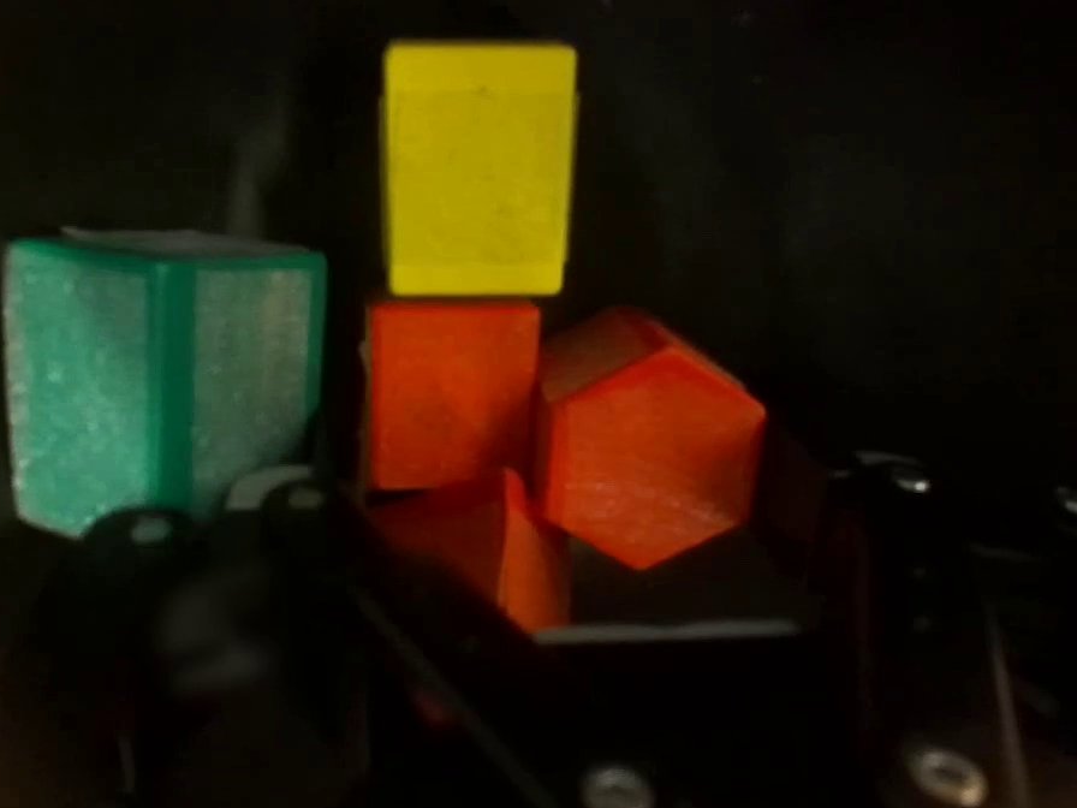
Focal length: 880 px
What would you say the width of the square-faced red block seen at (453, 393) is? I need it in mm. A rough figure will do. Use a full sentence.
To fit around the square-faced red block seen at (453, 393), the fingers should spread 28 millimetres.

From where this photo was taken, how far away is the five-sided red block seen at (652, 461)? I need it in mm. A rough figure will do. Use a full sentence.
The five-sided red block seen at (652, 461) is at a depth of 143 millimetres.

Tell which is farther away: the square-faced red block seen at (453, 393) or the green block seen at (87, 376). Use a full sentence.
Of the square-faced red block seen at (453, 393) and the green block seen at (87, 376), the one farther from the camera is the square-faced red block.

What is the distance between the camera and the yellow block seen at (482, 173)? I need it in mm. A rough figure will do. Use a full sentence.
The distance between the lens and the yellow block seen at (482, 173) is 130 millimetres.

